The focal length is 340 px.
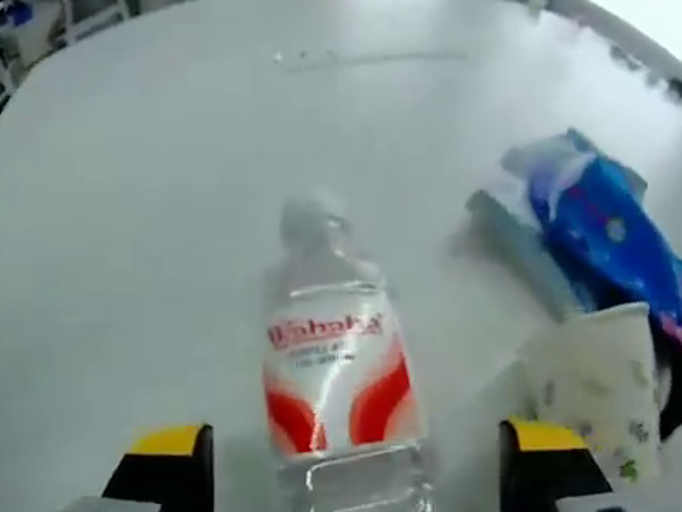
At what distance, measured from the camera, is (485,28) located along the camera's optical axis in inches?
21.17

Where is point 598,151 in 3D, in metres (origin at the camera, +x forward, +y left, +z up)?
(0.258, -0.252, 0.108)

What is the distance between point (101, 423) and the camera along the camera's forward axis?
0.123 metres

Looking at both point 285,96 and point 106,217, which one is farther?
point 285,96

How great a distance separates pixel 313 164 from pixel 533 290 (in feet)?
0.540

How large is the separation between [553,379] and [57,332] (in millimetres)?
251

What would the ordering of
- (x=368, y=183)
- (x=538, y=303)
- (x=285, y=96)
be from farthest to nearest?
(x=285, y=96), (x=368, y=183), (x=538, y=303)

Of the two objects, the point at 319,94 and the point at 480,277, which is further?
the point at 319,94

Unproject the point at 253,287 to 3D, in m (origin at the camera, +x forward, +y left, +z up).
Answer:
(0.173, 0.045, -0.016)

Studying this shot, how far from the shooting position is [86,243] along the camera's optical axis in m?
0.183

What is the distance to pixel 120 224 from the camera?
19.4 cm

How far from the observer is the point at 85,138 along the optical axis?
25.4 cm

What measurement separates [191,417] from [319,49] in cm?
40.0

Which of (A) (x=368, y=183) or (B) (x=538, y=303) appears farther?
(A) (x=368, y=183)

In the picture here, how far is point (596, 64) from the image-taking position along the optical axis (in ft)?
1.947

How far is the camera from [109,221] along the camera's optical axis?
0.639 feet

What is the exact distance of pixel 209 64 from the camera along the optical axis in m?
0.337

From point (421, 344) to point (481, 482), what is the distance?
0.074 m

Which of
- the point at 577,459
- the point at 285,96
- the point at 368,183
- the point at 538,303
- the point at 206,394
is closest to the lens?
the point at 577,459

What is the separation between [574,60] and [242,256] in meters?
0.801

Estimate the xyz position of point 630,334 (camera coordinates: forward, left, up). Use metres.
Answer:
(0.091, -0.107, -0.026)

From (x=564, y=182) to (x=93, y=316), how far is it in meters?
0.288

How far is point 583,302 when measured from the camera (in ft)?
0.502
